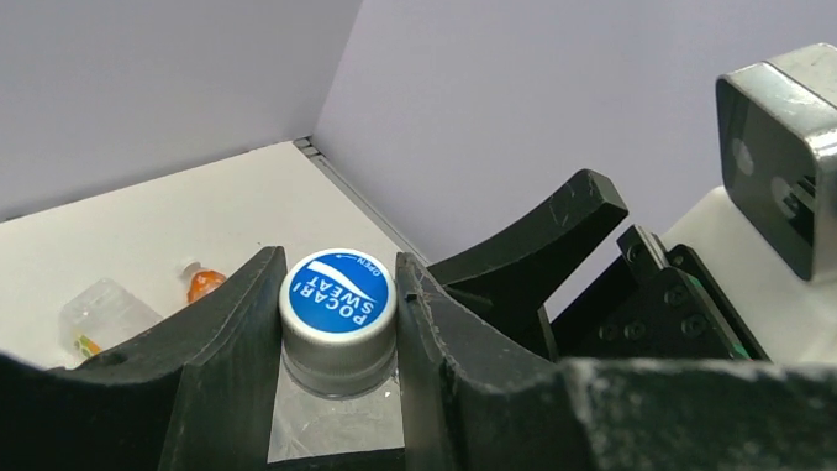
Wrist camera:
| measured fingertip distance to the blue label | 0.02 meters |
